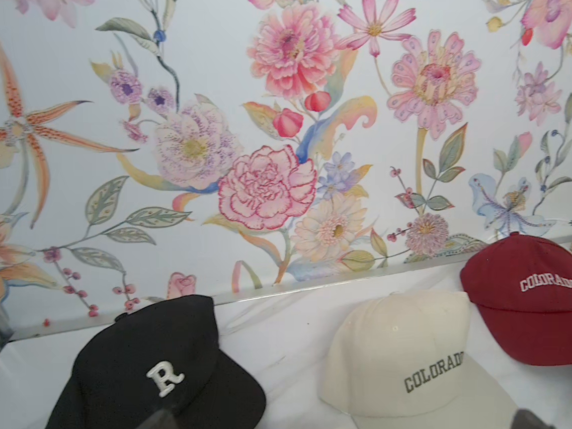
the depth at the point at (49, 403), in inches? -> 18.1 in
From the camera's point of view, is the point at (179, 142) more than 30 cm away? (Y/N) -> Y
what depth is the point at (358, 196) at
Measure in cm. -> 57.5 cm
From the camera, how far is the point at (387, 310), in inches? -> 14.7 in
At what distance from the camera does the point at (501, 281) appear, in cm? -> 44.5 cm
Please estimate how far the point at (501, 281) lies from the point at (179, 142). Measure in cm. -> 50.1 cm
